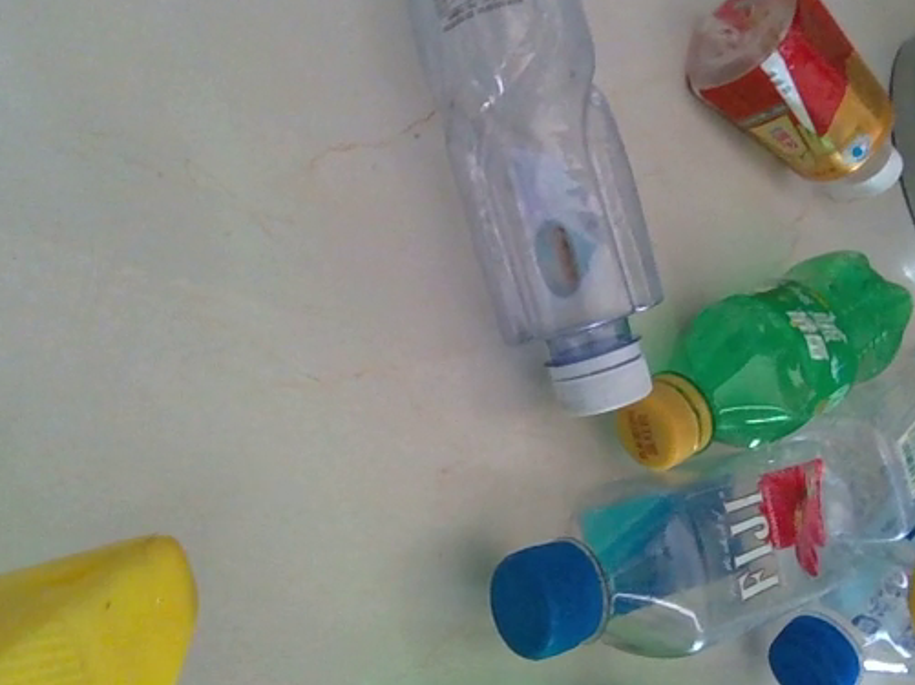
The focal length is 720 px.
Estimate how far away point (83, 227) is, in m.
0.177
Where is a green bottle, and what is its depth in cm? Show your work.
Location: (778, 355)
Edge pixels: (730, 297), (796, 428)
Apparent size = √((796 - 730)² + (428 - 297)²) = 147 px
Physical size ≈ 5.5 cm
Distance = focal length · physical size / apparent size = 720 · 5.5 / 147 = 26.9 cm
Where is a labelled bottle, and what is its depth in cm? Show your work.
Location: (497, 17)
Edge pixels: (449, 157), (609, 111)
Apparent size = √((609 - 449)² + (157 - 111)²) = 166 px
Physical size ≈ 5.3 cm
Distance = focal length · physical size / apparent size = 720 · 5.3 / 166 = 23.0 cm
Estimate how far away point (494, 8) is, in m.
0.211
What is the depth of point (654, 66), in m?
0.333
